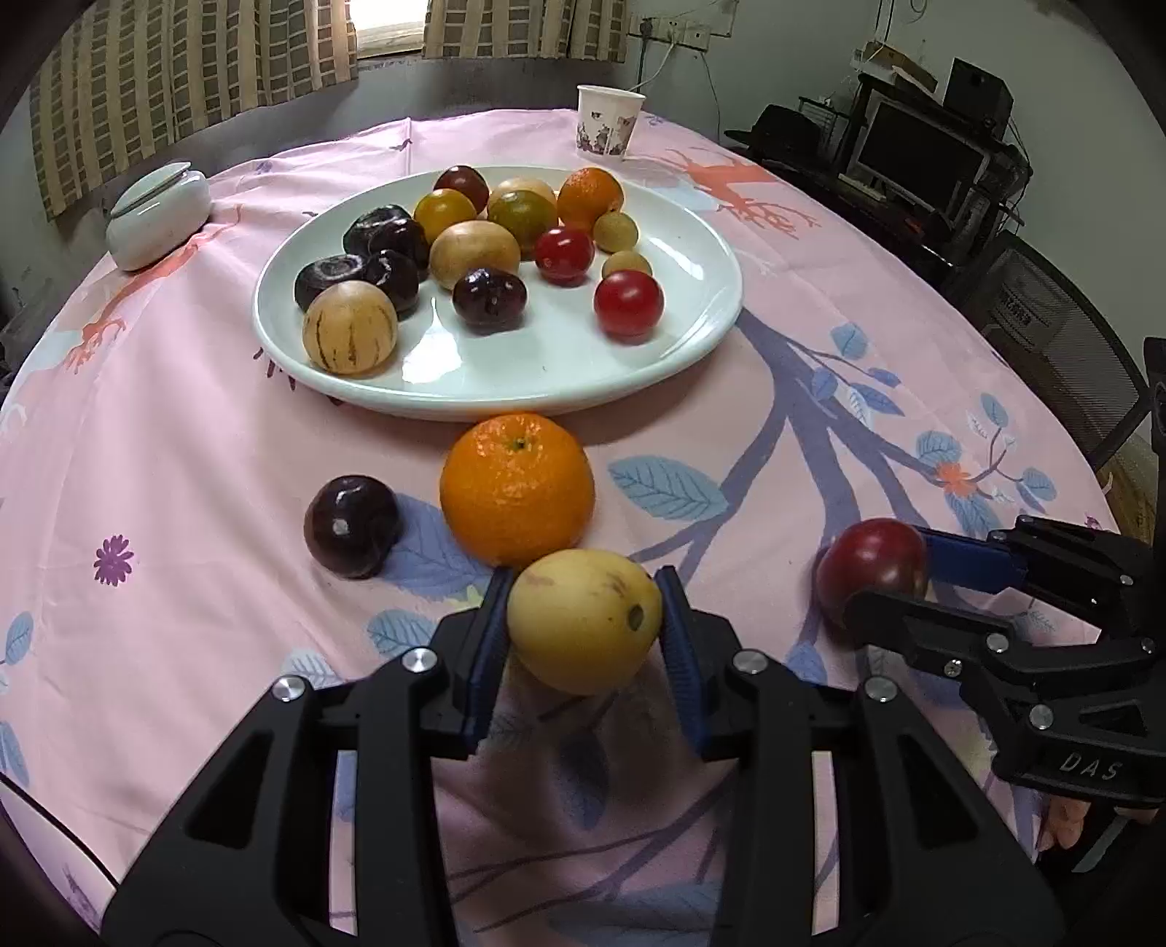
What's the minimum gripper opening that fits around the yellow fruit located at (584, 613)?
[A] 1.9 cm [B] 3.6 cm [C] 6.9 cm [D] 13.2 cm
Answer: [B] 3.6 cm
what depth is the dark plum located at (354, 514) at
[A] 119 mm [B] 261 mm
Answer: [A] 119 mm
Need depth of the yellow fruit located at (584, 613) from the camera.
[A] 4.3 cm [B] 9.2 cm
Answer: [B] 9.2 cm
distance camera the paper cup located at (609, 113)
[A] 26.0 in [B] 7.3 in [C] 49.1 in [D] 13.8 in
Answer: [D] 13.8 in
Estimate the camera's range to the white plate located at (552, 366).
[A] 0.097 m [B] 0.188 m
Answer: [B] 0.188 m
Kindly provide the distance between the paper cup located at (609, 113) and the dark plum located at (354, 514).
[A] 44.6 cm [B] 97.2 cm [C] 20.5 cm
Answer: [A] 44.6 cm
